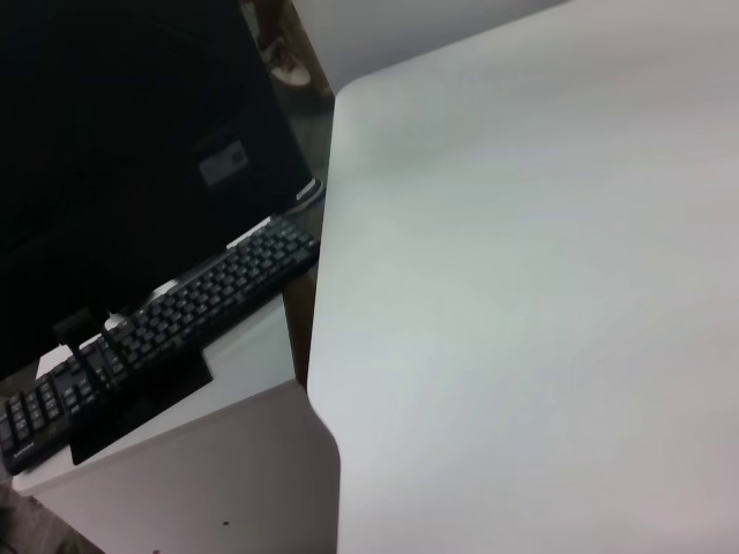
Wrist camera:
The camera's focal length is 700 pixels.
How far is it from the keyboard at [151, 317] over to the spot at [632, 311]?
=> 0.642 m.
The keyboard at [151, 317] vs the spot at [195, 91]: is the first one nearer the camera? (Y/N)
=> N.
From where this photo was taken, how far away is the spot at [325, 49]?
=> 0.723 m.
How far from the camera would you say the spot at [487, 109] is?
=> 0.560 m.
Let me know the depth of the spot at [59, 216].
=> 0.668 m.
